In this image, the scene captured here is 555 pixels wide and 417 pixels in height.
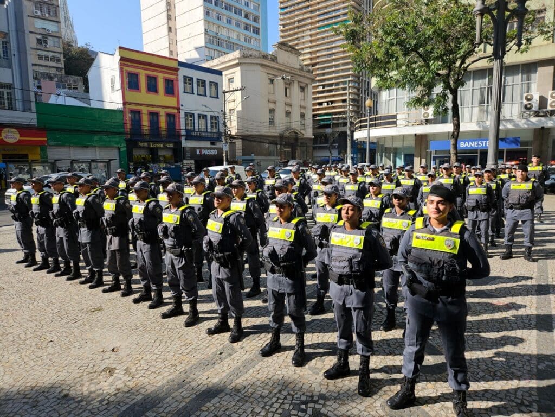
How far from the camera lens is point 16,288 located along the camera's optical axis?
6.84 meters

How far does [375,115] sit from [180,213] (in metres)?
24.9

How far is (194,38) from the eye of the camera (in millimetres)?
61438

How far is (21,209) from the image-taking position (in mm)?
8016

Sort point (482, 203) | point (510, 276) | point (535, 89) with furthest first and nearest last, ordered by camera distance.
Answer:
point (535, 89)
point (482, 203)
point (510, 276)

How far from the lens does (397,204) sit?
513cm

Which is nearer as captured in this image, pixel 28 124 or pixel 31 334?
pixel 31 334

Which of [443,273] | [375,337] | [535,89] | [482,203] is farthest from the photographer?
[535,89]

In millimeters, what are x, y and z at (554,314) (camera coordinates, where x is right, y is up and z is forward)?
(3960, -1517, 4988)

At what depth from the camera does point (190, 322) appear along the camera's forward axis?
5176mm

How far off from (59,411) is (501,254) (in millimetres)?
8801

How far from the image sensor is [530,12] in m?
14.2

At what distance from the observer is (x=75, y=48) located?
60.7 meters

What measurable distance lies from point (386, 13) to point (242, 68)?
36.2 metres

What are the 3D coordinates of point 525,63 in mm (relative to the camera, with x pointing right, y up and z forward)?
(15465, 9008, 21734)

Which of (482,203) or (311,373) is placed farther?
(482,203)

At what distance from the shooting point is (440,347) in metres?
4.30

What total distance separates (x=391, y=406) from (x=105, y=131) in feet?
110

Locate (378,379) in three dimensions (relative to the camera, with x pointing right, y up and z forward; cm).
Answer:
(108, -183, 374)

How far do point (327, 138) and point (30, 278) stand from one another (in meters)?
71.9

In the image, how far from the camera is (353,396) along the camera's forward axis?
349cm

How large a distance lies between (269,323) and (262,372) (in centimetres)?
95

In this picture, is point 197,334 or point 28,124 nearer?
point 197,334
